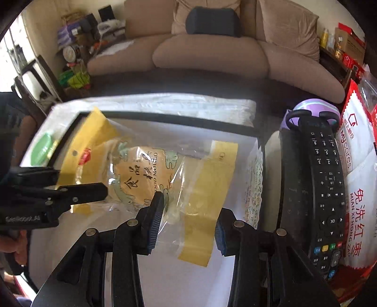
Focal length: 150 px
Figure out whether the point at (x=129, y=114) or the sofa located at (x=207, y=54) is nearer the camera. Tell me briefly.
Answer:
It looks like the point at (x=129, y=114) is nearer.
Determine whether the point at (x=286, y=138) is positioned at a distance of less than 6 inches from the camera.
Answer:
yes
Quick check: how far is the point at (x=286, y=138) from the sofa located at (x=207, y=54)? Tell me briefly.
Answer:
27 inches
